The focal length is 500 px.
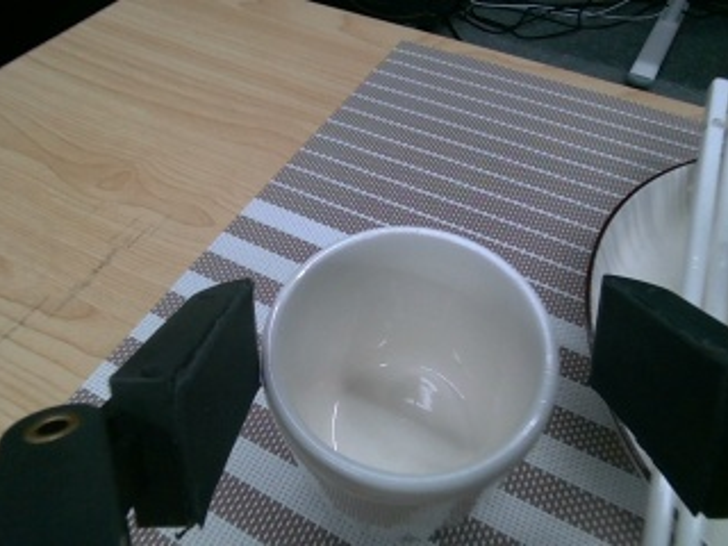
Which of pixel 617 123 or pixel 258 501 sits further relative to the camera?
pixel 617 123

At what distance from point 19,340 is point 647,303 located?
20.5cm

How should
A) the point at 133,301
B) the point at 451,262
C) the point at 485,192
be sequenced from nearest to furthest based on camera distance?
the point at 451,262 → the point at 133,301 → the point at 485,192

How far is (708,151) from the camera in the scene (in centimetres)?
17.8

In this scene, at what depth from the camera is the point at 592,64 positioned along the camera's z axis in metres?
1.437

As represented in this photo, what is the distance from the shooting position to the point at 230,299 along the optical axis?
0.086 meters

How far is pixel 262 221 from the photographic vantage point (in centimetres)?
21.7

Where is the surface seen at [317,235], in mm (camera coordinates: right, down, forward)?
(-19, -16, 212)

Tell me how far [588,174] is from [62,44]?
1.034ft

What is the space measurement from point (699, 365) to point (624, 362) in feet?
0.052

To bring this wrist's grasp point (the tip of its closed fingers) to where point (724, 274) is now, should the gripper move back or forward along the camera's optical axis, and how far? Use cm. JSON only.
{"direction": "forward", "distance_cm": 3.3}

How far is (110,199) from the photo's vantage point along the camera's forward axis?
0.228 meters

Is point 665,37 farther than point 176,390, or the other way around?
point 665,37

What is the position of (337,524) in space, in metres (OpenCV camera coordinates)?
(-0.008, 0.074, 0.146)

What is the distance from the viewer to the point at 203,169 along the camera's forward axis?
0.238 m

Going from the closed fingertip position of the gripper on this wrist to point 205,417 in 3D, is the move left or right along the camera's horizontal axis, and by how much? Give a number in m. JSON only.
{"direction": "left", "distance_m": 0.037}

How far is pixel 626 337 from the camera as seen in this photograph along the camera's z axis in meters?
0.082

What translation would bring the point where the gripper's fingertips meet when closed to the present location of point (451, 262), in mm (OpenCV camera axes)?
(8, -9, 11)

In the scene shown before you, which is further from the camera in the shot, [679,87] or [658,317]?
[679,87]

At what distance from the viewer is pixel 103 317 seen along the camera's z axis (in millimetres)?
192

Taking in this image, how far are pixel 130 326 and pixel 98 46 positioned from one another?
210 mm

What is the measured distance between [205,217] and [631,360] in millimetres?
184

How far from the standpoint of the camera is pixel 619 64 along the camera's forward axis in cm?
143.3

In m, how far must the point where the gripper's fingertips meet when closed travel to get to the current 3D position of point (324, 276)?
0.026

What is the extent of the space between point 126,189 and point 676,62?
66.87 inches

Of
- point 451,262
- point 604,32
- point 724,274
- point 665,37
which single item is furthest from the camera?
point 604,32

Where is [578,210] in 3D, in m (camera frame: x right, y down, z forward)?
(0.096, -0.028, 0.217)
